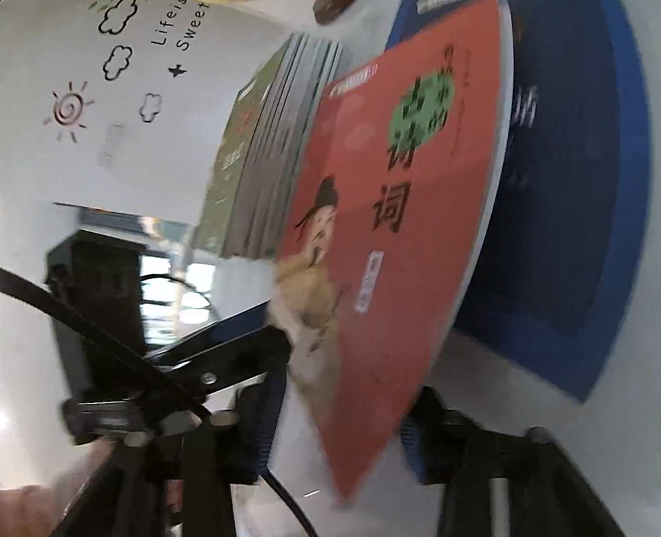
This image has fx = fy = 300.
The distance between the lens and the blue book at (566, 183) is 0.07 m.
As far as I can tell, the spot at pixel (298, 185) is 0.22 m from the camera.
Along the camera's viewing axis, the spot at pixel (565, 372) is 0.06 m out.
The camera is separated from the spot at pixel (482, 152) by 0.07 m.
The distance from the camera to the spot at pixel (563, 403) is 0.06 m.
In this image, the spot at pixel (266, 89) is behind the spot at pixel (451, 127) by roughly 0.13 m.
The z-distance from the camera to the spot at pixel (432, 412) is 0.07 m.
